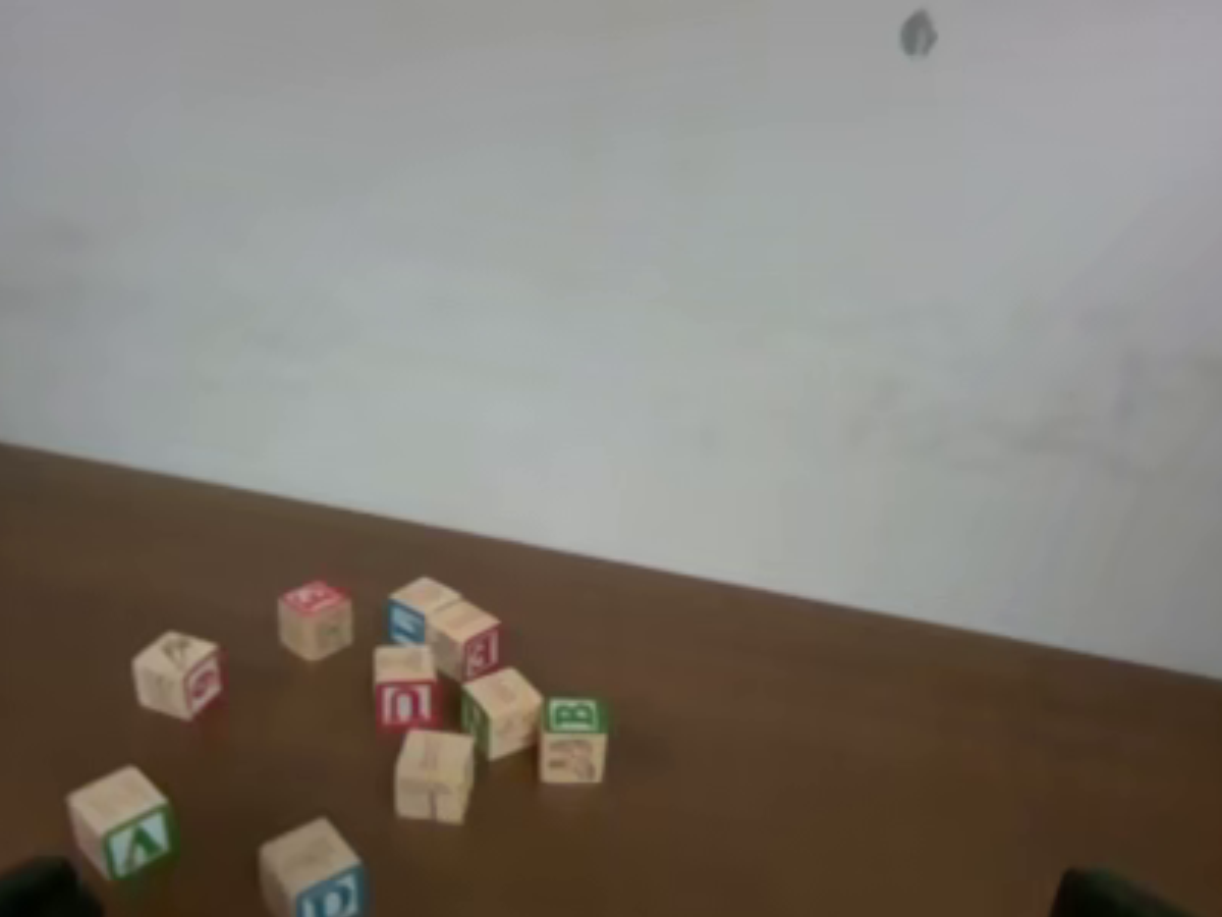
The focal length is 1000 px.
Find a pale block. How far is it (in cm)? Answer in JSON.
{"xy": [499, 698], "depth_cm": 49.2}
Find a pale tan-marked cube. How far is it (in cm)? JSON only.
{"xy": [316, 609], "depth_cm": 55.1}
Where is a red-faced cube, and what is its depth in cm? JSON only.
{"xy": [404, 661], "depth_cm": 51.2}
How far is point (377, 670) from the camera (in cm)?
50.6
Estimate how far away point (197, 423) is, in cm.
72.9
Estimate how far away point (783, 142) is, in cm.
53.8
